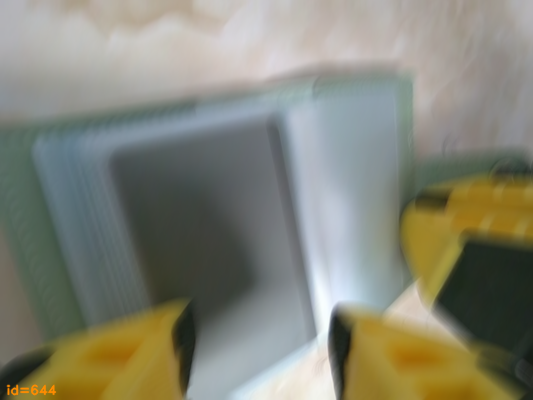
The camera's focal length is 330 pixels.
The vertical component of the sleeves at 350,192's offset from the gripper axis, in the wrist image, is 0.7 inches up.
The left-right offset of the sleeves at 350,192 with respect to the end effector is 1.4 inches to the right.
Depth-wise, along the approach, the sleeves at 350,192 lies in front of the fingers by 2.0 inches.
